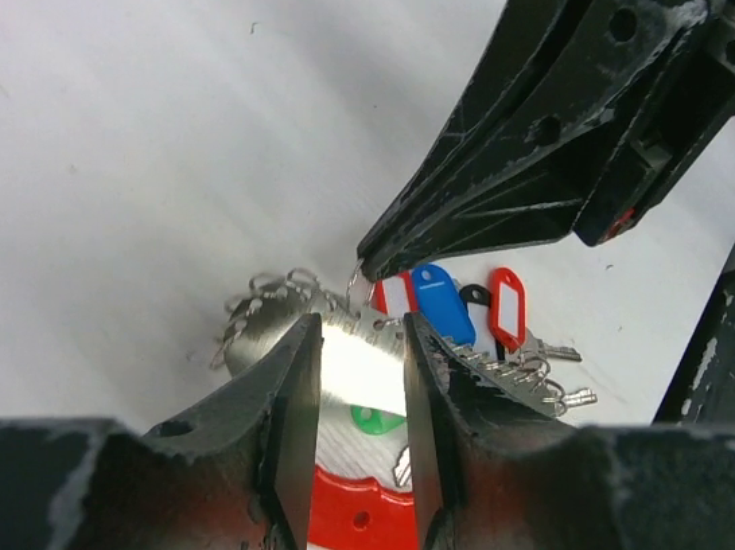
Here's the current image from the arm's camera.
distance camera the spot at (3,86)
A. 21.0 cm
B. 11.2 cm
A
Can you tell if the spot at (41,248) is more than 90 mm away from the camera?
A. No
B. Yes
B
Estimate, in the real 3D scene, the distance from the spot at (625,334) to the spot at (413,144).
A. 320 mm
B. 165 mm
B
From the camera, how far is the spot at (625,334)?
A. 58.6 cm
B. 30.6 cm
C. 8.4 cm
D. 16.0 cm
B
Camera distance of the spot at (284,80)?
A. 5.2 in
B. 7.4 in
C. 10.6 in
C
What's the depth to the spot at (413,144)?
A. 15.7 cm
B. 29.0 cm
B
